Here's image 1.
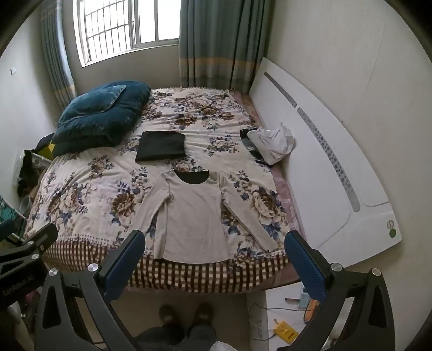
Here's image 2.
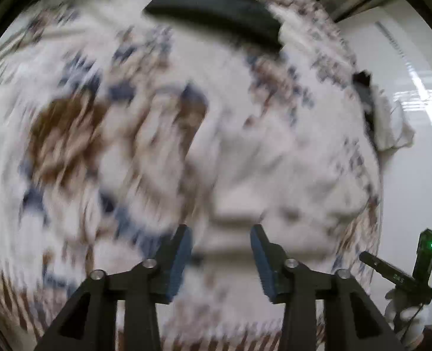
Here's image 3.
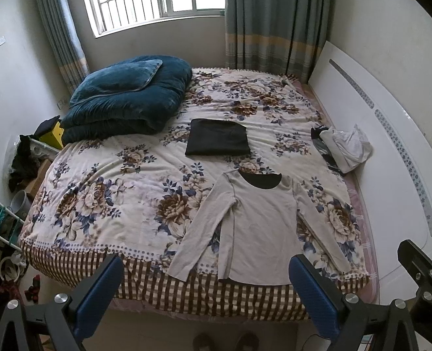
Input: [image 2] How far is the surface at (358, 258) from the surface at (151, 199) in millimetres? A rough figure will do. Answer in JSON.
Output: {"value_mm": 525}
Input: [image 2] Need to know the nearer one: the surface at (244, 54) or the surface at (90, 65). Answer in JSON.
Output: {"value": "surface at (90, 65)"}
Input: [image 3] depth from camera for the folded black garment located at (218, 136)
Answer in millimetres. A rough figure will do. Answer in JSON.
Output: {"value_mm": 996}
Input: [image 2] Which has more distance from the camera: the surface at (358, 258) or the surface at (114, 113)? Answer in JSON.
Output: {"value": "surface at (358, 258)"}
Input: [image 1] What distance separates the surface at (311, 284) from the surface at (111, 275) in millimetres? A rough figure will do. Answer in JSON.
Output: {"value_mm": 112}
